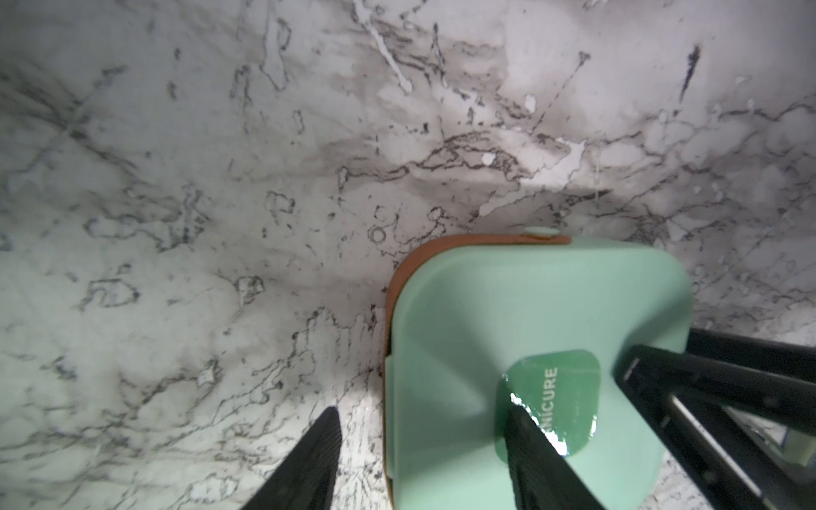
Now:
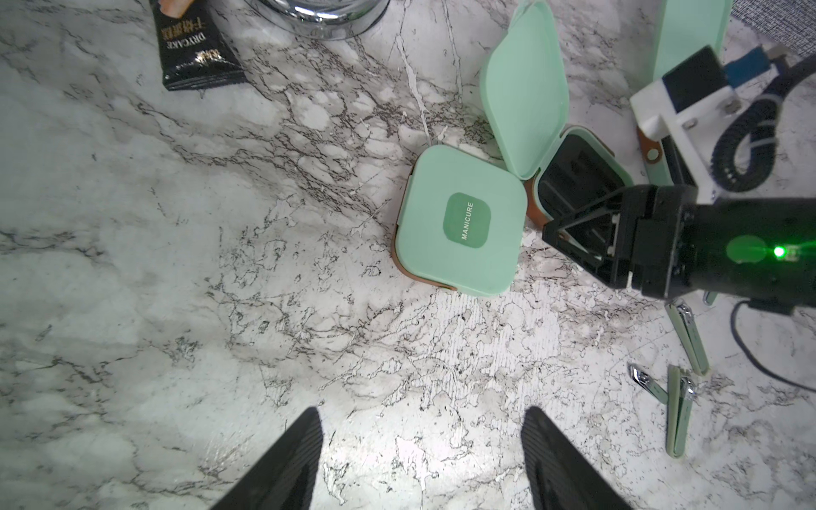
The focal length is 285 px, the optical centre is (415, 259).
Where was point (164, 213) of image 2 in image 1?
out of view
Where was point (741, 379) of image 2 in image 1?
out of view
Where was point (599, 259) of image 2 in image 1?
moved
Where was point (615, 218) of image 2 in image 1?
moved
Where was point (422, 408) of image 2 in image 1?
out of view
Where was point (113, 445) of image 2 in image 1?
out of view
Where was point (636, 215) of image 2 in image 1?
moved
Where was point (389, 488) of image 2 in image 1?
out of view
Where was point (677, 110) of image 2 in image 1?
moved
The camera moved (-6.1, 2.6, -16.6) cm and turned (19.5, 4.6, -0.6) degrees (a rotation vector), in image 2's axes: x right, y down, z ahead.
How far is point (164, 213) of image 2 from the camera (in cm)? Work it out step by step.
In image 1: out of view, so can't triangulate
Estimated depth ~ 20.2 cm
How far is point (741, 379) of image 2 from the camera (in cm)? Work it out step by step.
In image 1: out of view, so can't triangulate
Estimated depth ~ 33.5 cm
